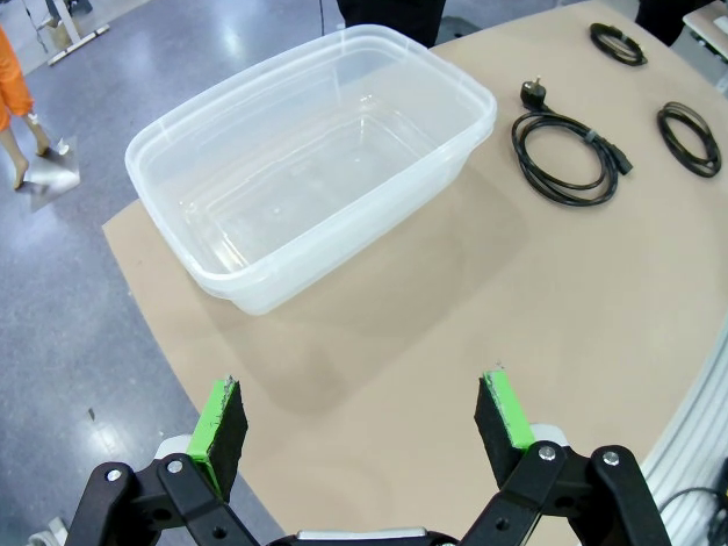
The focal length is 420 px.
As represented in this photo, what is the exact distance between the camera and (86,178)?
5.215ft

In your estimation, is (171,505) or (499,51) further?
(499,51)

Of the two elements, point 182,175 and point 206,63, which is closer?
point 182,175

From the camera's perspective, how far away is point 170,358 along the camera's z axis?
0.38 metres

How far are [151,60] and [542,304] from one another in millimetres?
2401

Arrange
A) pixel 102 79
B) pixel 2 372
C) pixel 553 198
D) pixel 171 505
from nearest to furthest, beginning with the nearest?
1. pixel 171 505
2. pixel 553 198
3. pixel 2 372
4. pixel 102 79

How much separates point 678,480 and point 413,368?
1.623ft

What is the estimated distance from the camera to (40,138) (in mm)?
1581

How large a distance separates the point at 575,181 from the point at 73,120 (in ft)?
7.63

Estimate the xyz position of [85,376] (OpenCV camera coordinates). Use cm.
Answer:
(-97.3, 35.9, 121.6)

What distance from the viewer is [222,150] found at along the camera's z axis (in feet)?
1.50

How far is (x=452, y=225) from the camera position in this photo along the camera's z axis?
0.46 meters

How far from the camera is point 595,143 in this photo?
1.698ft

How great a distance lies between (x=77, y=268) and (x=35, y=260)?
0.27 m

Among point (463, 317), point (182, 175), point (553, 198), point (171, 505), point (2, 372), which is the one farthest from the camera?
point (2, 372)

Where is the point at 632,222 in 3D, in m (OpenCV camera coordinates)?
(0.352, -0.068, 0.474)

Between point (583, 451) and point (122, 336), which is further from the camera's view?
point (122, 336)

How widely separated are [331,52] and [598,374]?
0.47m

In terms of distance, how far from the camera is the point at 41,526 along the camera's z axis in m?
0.95

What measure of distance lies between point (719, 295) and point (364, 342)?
49.4cm

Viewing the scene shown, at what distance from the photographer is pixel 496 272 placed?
43.2 cm

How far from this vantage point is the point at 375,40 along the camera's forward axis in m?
0.45

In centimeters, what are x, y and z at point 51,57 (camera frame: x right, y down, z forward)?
(-222.8, -155.5, 212.6)
